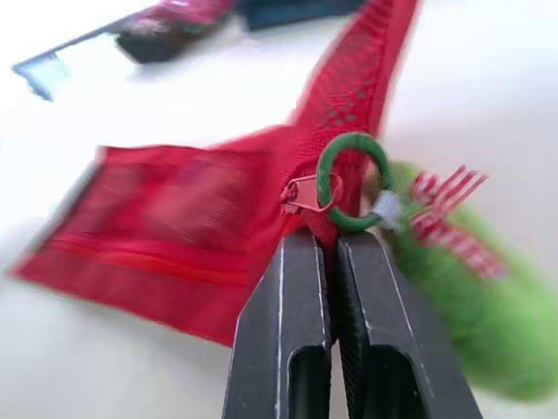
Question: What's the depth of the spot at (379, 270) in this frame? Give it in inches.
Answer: ~2.8 inches

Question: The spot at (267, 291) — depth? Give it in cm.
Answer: ~6.8 centimetres

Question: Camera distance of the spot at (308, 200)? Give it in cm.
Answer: ~8.7 centimetres

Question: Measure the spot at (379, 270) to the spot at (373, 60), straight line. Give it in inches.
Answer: ~2.8 inches

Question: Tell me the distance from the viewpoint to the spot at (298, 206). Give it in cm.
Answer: ~8.9 centimetres

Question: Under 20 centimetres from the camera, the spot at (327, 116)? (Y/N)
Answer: Y

